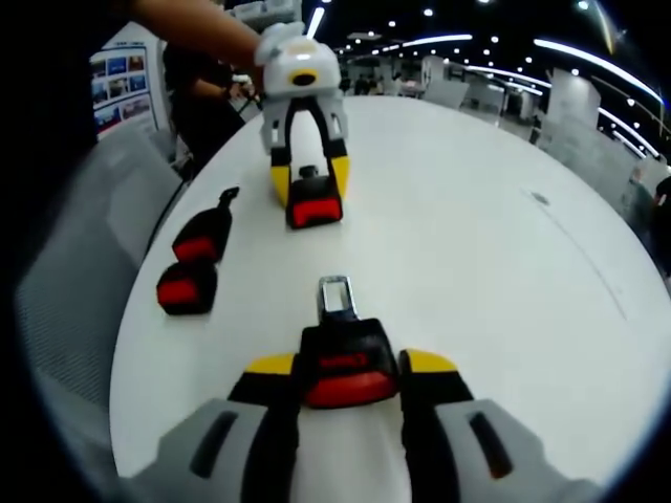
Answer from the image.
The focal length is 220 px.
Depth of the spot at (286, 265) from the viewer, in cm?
~18.3 cm.
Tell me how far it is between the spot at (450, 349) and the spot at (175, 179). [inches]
~19.1 in.
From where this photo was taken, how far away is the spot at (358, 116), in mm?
~638 mm.
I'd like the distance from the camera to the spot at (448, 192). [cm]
~26.3 cm.
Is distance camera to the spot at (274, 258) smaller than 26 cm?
Yes.
